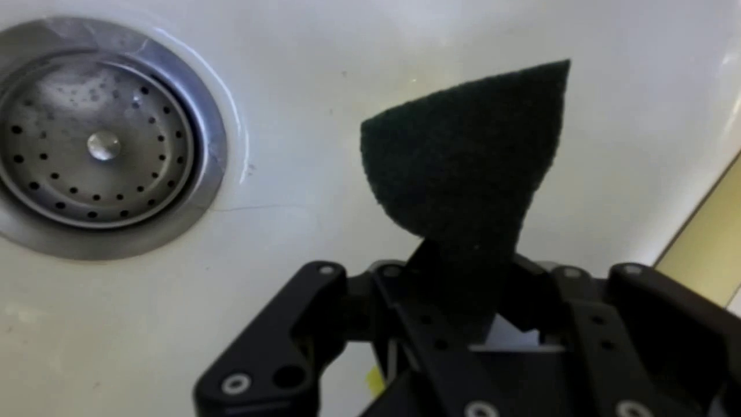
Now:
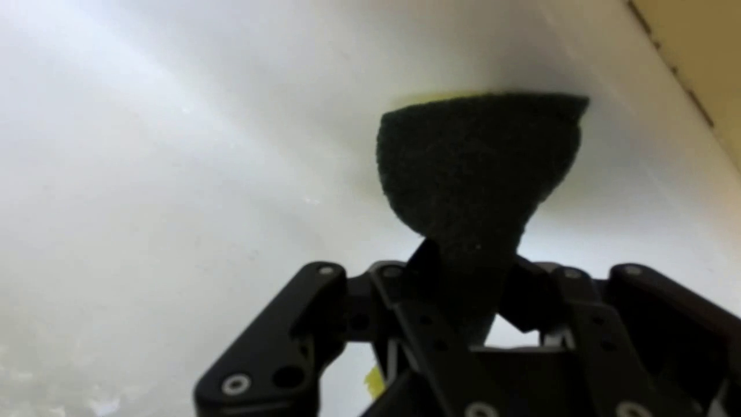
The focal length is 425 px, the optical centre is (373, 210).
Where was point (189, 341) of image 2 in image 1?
out of view
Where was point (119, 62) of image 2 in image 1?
out of view
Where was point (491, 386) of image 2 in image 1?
on the gripper
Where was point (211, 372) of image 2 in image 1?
on the gripper
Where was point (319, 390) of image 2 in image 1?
on the gripper
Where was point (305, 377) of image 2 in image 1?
on the gripper
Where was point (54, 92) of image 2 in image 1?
out of view
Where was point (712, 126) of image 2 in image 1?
out of view
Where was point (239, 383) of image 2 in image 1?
on the gripper
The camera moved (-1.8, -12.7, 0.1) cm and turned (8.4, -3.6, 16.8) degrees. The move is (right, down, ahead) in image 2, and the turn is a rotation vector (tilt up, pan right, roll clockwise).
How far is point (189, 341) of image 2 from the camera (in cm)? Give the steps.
Same point in image 1: out of view, so can't triangulate
Depth by eye: about 21.0 cm
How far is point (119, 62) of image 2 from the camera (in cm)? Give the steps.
Same point in image 1: out of view, so can't triangulate
Depth by eye: about 19.8 cm
